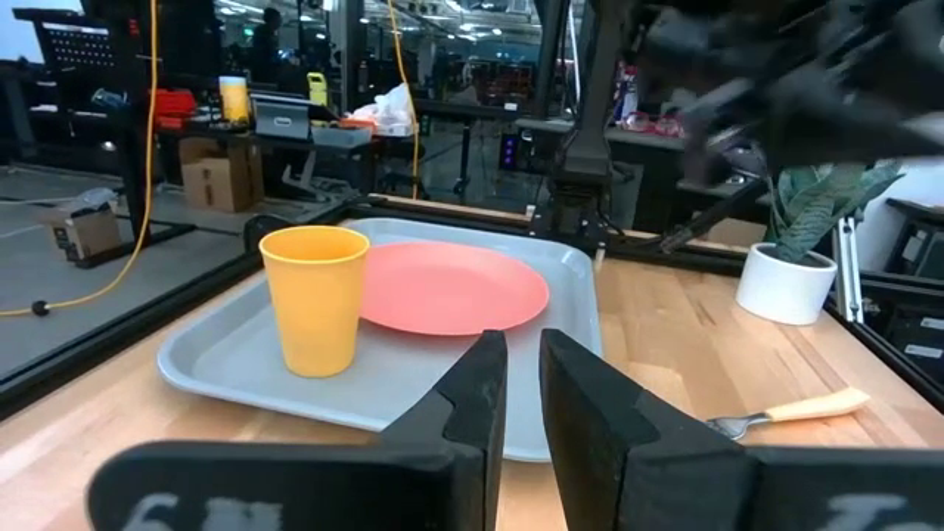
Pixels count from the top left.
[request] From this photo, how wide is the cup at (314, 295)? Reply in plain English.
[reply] A grasp on the cup at (314, 295) requires a jaw opening of about 65 millimetres.
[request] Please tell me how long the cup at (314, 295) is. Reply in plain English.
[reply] Tip to tip, the cup at (314, 295) measures about 123 millimetres.
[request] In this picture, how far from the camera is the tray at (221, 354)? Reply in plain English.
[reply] From the lens, the tray at (221, 354) is about 402 millimetres away.
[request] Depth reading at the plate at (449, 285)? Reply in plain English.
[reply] Along the camera's viewing axis, the plate at (449, 285) is 563 millimetres out.
